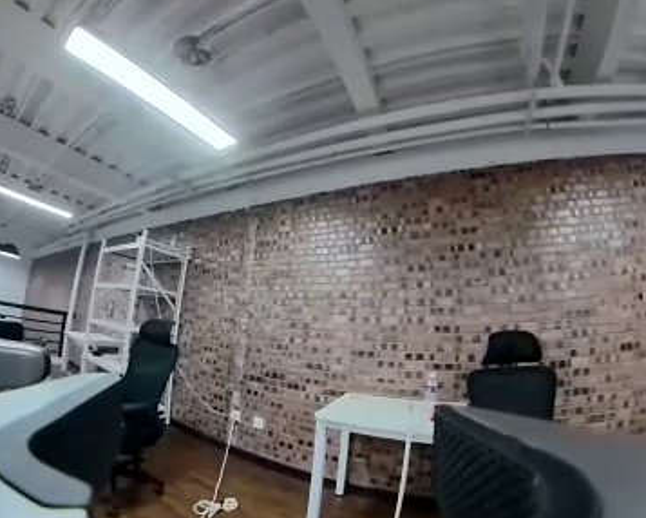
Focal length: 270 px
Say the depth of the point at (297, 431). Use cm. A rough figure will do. approximately 183 cm
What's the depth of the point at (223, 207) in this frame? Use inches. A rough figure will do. approximately 104 in
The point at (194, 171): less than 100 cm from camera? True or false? false
